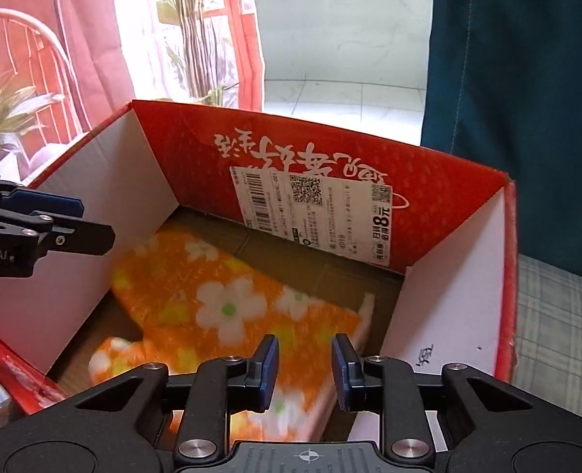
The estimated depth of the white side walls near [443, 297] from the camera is 195 mm.
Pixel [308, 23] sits 1639 mm from the camera.
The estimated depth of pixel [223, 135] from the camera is 268 mm.
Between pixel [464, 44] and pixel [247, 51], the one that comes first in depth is pixel [464, 44].
